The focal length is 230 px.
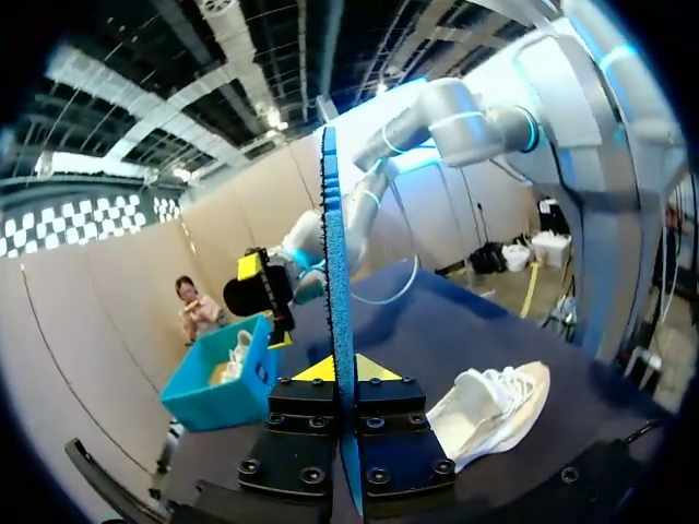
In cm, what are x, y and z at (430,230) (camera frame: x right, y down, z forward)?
(85.9, -37.6, 225.9)

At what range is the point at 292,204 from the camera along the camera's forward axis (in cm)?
222.6

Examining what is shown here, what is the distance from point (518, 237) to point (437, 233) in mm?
1155

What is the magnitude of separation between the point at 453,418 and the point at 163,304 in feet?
8.527

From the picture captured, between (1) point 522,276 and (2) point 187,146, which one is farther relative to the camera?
(2) point 187,146

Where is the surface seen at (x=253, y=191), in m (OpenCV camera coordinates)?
(-0.986, -0.798, 2.202)

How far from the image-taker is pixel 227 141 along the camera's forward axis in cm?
502.6

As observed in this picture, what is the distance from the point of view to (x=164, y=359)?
159.2cm

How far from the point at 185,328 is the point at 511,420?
221.4 centimetres

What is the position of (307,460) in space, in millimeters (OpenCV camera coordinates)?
(-11, 55, 48)

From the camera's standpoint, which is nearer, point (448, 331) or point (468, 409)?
point (468, 409)

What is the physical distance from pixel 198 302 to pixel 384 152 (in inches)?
75.41

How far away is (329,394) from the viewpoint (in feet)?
0.241

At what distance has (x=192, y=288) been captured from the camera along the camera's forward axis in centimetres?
174.6

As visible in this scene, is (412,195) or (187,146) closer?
(412,195)

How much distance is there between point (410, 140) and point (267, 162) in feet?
6.690

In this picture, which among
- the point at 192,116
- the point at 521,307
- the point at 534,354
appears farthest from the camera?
the point at 192,116

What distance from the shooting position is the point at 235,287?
33.6cm

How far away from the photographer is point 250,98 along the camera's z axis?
4.026 meters

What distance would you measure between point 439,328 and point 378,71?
674.1 cm

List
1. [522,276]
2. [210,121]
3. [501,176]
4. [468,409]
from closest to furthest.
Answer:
1. [468,409]
2. [522,276]
3. [501,176]
4. [210,121]

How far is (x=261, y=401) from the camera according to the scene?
0.443 m

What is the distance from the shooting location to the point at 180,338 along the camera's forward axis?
6.325ft
